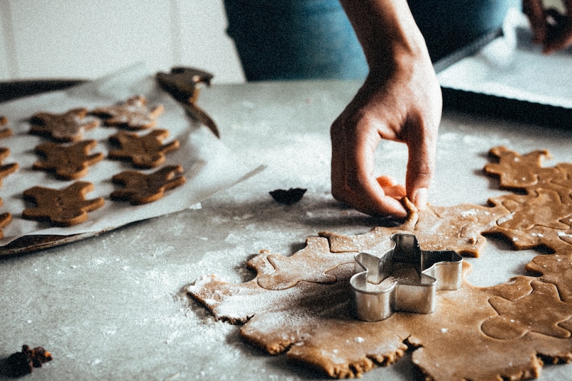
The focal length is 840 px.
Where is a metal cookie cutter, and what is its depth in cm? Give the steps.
Pixel: (403, 279)
Endpoints: (353, 296), (461, 260)
Span in pixels = √((461 − 353)² + (296 − 260)²) = 114 px
Physical span ≈ 7.3 cm
Depth = focal length × physical span ÷ span in pixels = 840 × 7.3 ÷ 114 = 53.8 cm
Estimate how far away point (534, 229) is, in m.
0.616
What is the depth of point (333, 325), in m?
0.516
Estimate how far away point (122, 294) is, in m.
0.562
